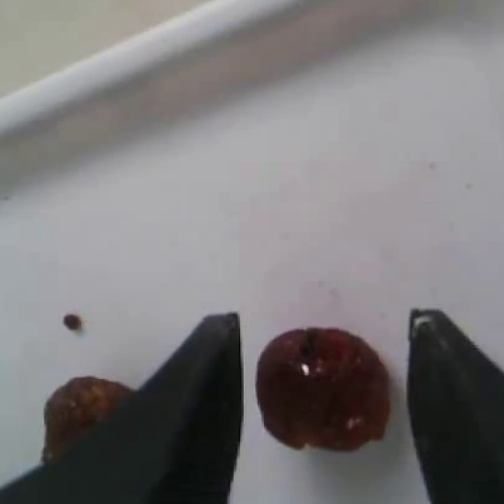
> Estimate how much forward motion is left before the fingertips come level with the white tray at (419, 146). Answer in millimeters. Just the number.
23
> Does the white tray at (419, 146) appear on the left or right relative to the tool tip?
right
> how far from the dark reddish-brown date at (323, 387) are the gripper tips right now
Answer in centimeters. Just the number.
1.0
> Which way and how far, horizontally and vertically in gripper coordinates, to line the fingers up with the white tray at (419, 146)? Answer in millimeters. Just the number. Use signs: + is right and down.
(20, -36)
